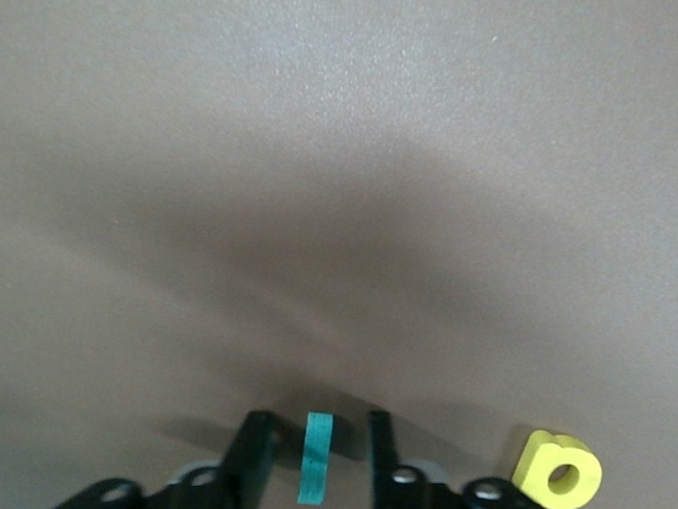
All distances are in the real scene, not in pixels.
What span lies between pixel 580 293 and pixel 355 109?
8.7cm

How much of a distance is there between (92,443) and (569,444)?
0.513 feet

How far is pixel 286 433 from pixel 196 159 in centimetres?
9.1

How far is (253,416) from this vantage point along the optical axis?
0.500ft

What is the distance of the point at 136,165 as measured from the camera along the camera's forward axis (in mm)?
135

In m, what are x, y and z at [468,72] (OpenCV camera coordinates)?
(0.035, -0.049, 0.128)

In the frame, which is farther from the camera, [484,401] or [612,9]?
[484,401]

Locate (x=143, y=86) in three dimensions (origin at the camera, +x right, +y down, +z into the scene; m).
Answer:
(-0.053, -0.046, 0.130)

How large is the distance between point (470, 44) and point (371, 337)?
3.47 inches

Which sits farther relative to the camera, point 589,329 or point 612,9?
point 589,329

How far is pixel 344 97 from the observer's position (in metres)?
0.13

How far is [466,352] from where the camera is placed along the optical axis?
0.485 feet

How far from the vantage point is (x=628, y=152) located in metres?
0.13

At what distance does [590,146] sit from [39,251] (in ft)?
0.53

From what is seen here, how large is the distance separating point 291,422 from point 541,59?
13.1 cm

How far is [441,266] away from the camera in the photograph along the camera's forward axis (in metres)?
0.14

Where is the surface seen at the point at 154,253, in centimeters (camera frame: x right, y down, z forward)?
(-5.4, 0.0, 14.1)

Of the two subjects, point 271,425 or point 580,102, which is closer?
point 580,102

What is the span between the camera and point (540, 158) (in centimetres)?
13.4

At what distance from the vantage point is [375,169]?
0.14 m

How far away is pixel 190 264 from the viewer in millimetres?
142
